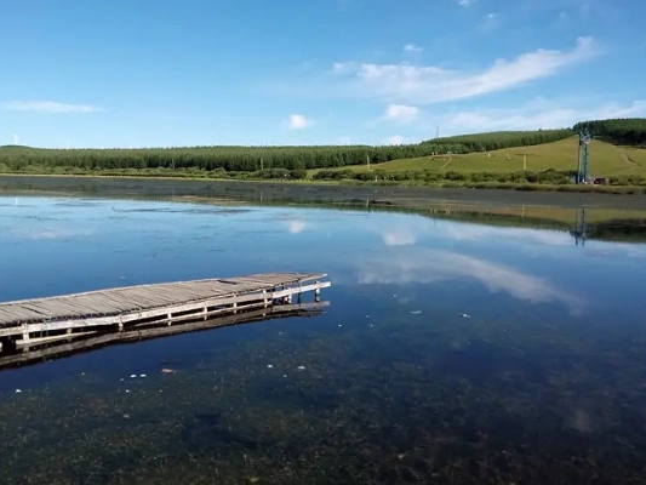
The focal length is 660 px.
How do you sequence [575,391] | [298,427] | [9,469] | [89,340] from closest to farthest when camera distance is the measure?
[9,469] < [298,427] < [575,391] < [89,340]

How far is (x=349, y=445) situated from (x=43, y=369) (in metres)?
8.02

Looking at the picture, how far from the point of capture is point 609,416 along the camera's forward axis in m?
13.3

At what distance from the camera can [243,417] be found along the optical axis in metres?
12.7

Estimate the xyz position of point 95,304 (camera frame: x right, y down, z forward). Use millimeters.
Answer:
(-6695, 1835, 19353)

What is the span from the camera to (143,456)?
1091 cm

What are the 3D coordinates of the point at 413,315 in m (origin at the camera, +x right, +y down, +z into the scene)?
(2.93, 2.36, 21.22)

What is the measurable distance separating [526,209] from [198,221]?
37.9m

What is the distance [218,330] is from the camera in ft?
63.9

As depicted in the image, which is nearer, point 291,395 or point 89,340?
point 291,395

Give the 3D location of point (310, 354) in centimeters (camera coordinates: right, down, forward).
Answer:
(-31, 287, 1686)

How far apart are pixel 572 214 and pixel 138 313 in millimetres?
56168

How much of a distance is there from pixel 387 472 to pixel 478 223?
1777 inches

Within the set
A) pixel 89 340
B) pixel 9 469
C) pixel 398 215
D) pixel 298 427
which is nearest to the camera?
pixel 9 469

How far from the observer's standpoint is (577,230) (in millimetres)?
49518

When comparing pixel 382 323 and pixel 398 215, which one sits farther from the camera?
pixel 398 215

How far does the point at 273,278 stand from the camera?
24.4m

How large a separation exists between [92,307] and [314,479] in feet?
36.1

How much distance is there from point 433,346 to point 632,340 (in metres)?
6.11

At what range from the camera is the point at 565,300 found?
2457 cm

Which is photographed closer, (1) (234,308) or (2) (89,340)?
(2) (89,340)

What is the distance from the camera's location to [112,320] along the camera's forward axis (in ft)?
60.7

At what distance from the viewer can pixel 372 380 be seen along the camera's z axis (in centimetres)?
1502
